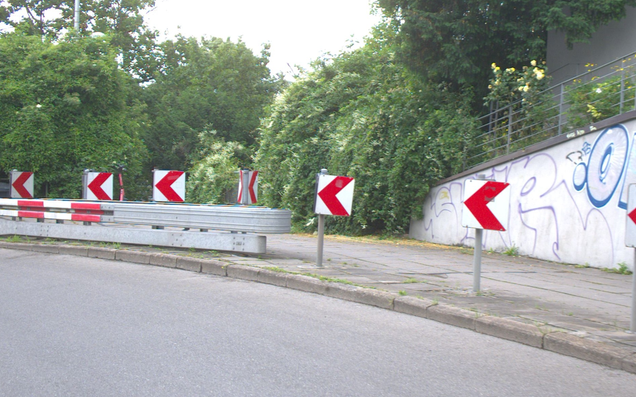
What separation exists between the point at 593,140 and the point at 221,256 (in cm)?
544

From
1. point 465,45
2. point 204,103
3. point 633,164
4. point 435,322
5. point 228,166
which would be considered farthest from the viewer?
point 204,103

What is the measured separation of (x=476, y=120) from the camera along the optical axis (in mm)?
19873

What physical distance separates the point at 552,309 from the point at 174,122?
87.2ft

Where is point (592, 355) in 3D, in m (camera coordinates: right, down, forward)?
(2.07, 1.18, 8.77)

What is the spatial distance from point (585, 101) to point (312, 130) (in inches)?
297

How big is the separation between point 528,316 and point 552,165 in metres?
6.26

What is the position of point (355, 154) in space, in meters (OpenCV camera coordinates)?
(0.69, -0.81, 21.52)

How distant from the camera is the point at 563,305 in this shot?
1159 cm

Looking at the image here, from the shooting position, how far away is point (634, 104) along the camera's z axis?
52.4ft

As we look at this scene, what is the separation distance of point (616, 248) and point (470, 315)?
179 inches

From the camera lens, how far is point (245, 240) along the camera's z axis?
16299mm

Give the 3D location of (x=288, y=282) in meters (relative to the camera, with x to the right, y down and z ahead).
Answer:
(-0.35, 1.01, 14.00)

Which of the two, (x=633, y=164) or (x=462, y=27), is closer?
(x=633, y=164)

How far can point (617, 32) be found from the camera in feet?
64.9

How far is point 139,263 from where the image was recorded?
17.0 m

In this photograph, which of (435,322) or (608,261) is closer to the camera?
(435,322)

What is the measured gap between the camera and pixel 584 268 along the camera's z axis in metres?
15.8

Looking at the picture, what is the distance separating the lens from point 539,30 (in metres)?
19.1

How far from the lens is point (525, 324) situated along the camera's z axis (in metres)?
10.1

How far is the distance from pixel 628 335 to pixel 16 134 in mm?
25339

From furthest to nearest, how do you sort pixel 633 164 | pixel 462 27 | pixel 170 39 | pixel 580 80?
pixel 170 39, pixel 580 80, pixel 462 27, pixel 633 164

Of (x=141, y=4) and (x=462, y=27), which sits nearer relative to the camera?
(x=462, y=27)
